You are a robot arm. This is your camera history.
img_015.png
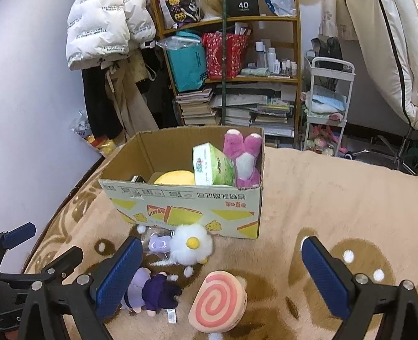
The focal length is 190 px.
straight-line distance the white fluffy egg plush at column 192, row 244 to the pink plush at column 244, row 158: 154 mm
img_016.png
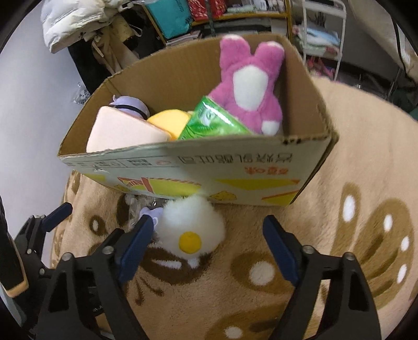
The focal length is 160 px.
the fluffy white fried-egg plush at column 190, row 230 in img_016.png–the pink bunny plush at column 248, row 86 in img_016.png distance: 130 mm
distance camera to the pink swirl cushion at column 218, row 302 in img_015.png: 178 mm
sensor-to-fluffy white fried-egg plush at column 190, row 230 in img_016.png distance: 114 mm
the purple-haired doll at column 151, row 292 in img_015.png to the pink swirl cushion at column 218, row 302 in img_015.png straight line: 103 mm
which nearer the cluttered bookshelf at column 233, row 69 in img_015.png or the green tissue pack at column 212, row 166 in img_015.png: the green tissue pack
